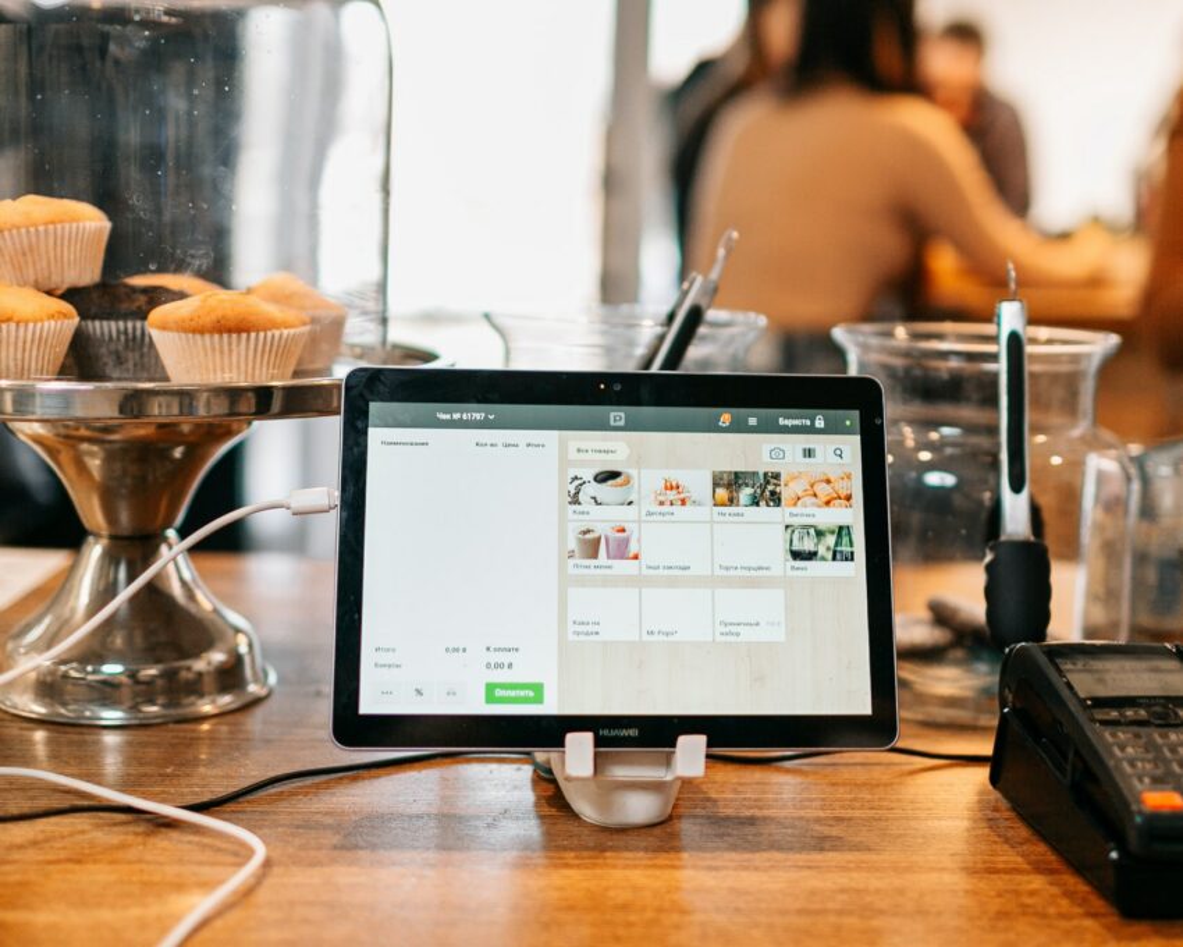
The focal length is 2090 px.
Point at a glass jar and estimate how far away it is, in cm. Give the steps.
Location: (967, 493)
Endpoints: (987, 326), (995, 719)
Apparent span = sqrt((995 - 987)^2 + (719 - 326)^2) = 393 px
Actual span ≈ 20.5 cm
Distance = focal length * actual span / apparent span = 2090 * 20.5 / 393 = 109.0 cm
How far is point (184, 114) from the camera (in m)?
1.121
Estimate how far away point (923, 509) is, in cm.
109.0
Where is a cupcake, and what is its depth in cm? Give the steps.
Location: (227, 337)
Endpoints: (148, 330), (305, 340)
Apparent span = sqrt((305 - 148)^2 + (340 - 330)^2) = 157 px
Actual span ≈ 7.5 cm
Distance = focal length * actual span / apparent span = 2090 * 7.5 / 157 = 99.8 cm
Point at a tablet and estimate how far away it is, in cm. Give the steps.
Location: (613, 560)
Endpoints: (337, 556), (888, 564)
Apparent span = sqrt((888 - 337)^2 + (564 - 556)^2) = 551 px
Actual span ≈ 23.8 cm
Distance = focal length * actual span / apparent span = 2090 * 23.8 / 551 = 90.3 cm
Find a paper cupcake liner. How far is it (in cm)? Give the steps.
Location: (230, 354)
Endpoints: (160, 355), (299, 351)
Apparent span = sqrt((299 - 160)^2 + (355 - 351)^2) = 139 px
Actual span ≈ 6.6 cm
Distance = focal length * actual span / apparent span = 2090 * 6.6 / 139 = 99.2 cm
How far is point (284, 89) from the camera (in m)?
1.178
